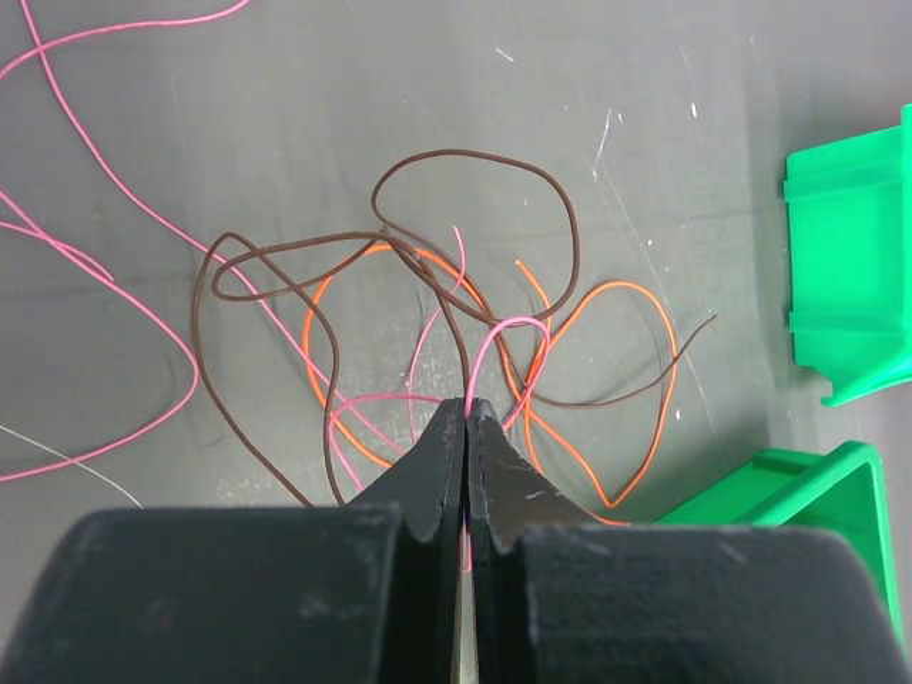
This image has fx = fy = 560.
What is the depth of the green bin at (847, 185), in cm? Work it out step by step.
Physical size: about 16.6 cm
Edges: (847, 138), (847, 401)
Apparent size = 401 - 138 = 263 px
Distance = focal length * physical size / apparent size = 560 * 16.6 / 263 = 35.3 cm
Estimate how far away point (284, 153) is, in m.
0.228
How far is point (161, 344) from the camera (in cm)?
21.0
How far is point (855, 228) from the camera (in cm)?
34.3
